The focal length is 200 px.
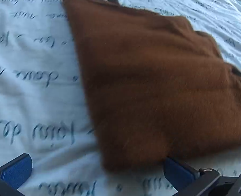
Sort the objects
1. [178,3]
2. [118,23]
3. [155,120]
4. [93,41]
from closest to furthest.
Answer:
[155,120], [93,41], [118,23], [178,3]

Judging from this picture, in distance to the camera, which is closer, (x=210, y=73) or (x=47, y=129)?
(x=47, y=129)

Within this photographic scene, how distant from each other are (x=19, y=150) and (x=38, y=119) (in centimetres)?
3.3

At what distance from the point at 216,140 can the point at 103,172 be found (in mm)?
101

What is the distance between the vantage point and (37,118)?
0.160 metres

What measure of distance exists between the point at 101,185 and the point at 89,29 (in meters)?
0.166

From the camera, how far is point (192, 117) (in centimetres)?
16.3

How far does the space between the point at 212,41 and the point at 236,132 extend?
6.40 inches

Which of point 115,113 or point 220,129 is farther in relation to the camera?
point 220,129

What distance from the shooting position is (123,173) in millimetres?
145

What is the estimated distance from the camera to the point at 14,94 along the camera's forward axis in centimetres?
17.0

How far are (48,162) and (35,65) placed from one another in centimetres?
11.2

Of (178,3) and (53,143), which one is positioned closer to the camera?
(53,143)

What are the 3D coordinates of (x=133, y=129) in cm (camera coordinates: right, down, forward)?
(1.0, 2.2, 14.1)

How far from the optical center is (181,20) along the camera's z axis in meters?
0.290

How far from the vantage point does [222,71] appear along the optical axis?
0.214 metres

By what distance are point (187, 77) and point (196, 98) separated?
2.2 centimetres

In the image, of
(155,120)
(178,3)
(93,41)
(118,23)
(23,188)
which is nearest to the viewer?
(23,188)

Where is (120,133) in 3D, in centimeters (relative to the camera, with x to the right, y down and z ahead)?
(0.0, 2.5, 13.7)

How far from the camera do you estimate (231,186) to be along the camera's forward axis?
0.076 metres

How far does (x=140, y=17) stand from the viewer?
29.7 cm

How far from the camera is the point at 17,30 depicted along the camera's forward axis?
23.1 centimetres

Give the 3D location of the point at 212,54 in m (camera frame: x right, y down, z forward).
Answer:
(0.124, -0.059, 0.245)
